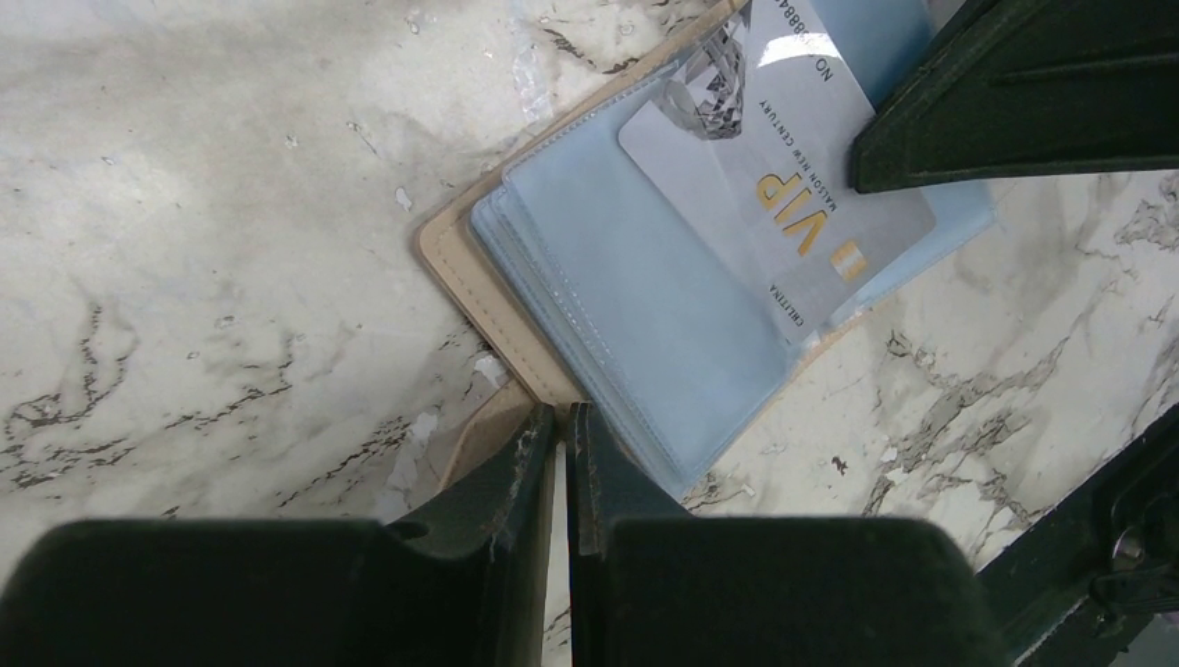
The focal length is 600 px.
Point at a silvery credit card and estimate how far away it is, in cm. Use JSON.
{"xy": [743, 132], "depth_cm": 15.1}
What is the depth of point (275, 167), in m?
0.118
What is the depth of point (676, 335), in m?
0.157
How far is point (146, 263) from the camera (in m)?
0.111
